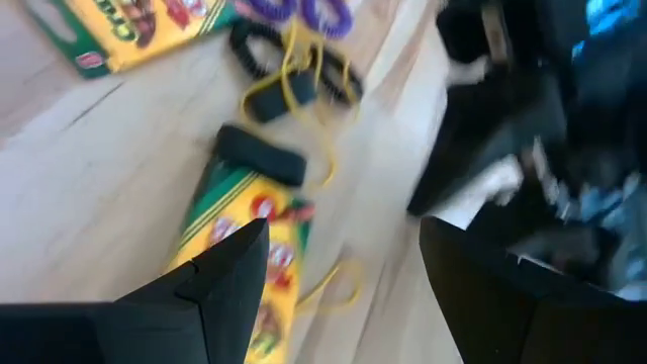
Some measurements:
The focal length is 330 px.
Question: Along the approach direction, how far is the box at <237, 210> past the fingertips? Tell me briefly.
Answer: 6.4 cm from the fingertips.

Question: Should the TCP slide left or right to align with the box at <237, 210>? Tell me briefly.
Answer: Looks like left.

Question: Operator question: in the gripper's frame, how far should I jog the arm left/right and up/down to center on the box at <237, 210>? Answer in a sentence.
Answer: You'd move 5.6 cm to the left and 2.1 cm down.

